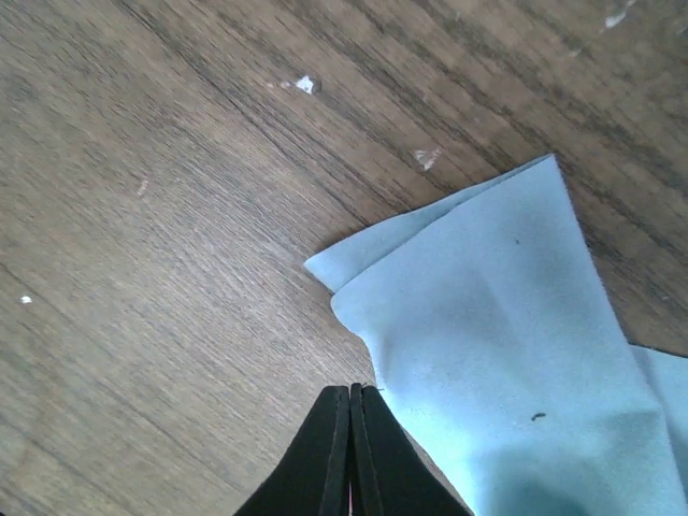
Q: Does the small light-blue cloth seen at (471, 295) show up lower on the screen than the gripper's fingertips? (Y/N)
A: N
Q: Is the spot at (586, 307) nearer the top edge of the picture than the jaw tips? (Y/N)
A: Y
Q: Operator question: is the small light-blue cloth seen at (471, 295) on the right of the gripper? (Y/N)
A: Y
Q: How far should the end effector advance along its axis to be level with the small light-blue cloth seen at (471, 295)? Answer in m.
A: about 0.022 m
